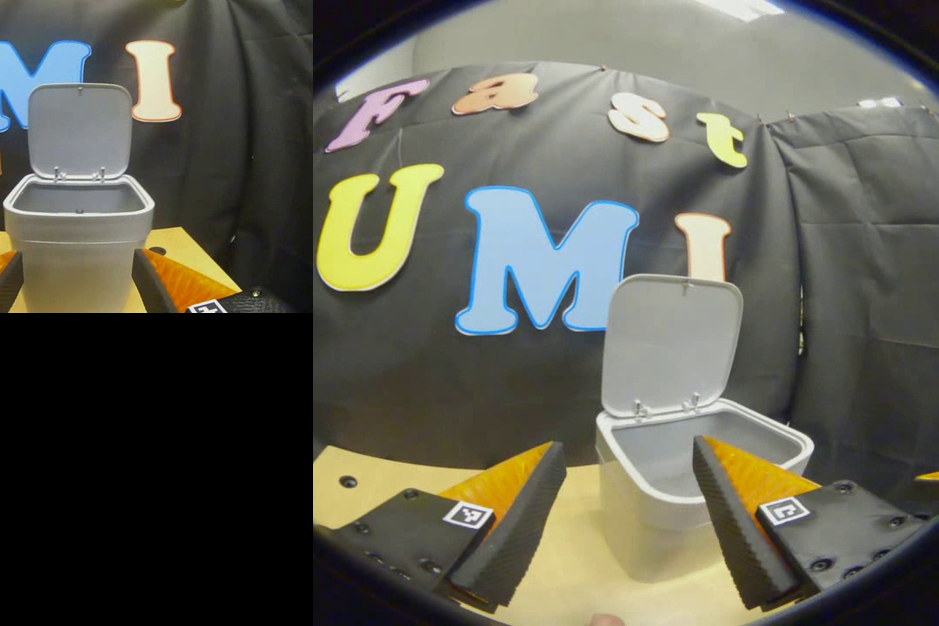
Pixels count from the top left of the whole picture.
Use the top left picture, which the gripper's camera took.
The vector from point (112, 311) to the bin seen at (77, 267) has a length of 146 mm.
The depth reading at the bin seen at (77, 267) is 273 mm.
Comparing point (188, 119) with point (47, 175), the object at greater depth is point (188, 119).
